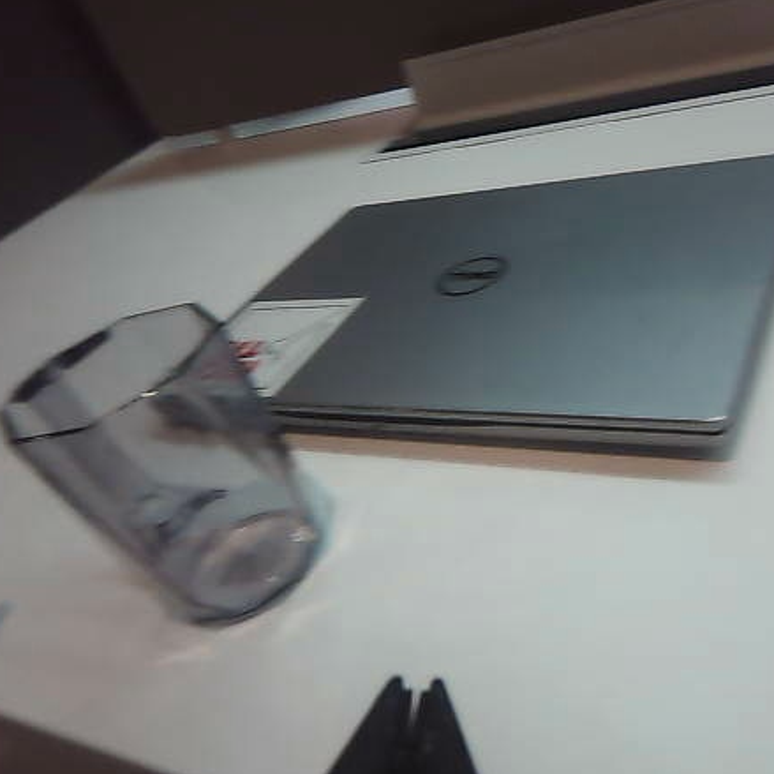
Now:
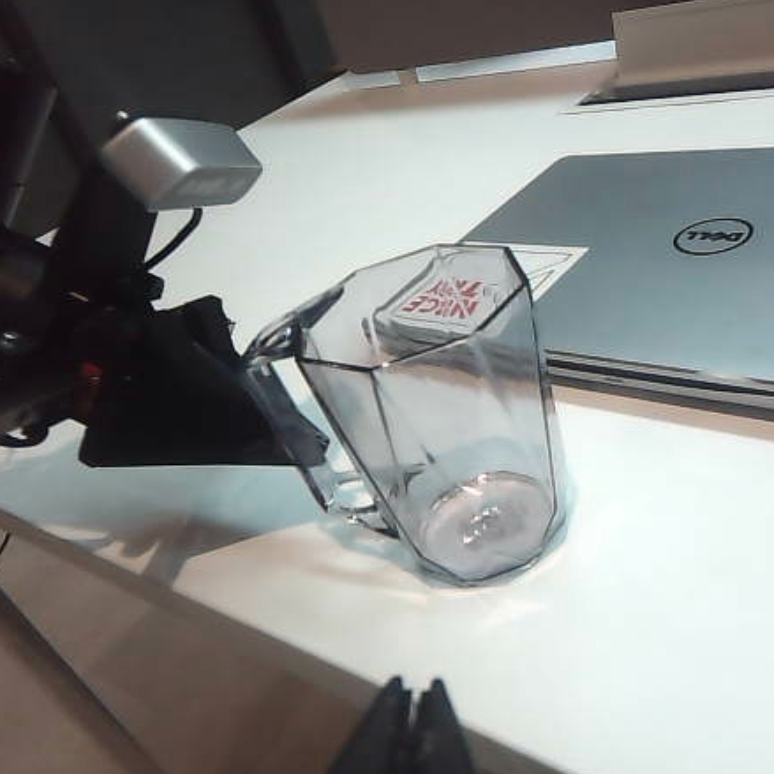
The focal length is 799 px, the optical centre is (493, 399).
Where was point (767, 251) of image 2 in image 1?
[515, 287]
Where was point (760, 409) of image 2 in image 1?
[504, 438]
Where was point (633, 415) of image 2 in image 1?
[397, 458]
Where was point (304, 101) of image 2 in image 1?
[122, 168]
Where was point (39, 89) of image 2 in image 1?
moved
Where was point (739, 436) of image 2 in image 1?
[486, 466]
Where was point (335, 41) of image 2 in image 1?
[143, 106]
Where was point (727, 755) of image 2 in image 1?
hidden
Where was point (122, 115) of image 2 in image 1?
moved
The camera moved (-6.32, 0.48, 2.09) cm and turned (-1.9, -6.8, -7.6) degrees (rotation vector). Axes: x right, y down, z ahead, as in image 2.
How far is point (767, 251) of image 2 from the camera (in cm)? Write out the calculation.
Same point in image 1: (515, 287)
Lens distortion: small
Without the rotation = (515, 287) rotated by (1.9, 6.8, 7.6) degrees = (627, 269)
Parallax in x = 627 − 767 = -140 px
Pixels from centre = 627 − 493 = 134 px
Depth = (focal length × move right − pixels from centre × move ahead) / parallax = (799 × (-6.32) − 134 × 2.09) / (-140) = (-5049.68 − 280.06) / (-140) = -5329.74 / (-140) = 38.1 cm
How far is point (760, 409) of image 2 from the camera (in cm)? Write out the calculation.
Same point in image 1: (504, 438)
Lens distortion: small
Without the rotation = (504, 438) rotated by (1.9, 6.8, 7.6) degrees = (596, 419)
Parallax in x = 596 − 760 = -164 px
Pixels from centre = 596 − 493 = 103 px
Depth = (focal length × move right − pixels from centre × move ahead) / parallax = (799 × (-6.32) − 103 × 2.09) / (-164) = (-5049.68 − 215.27) / (-164) = -5264.95 / (-164) = 32.1 cm
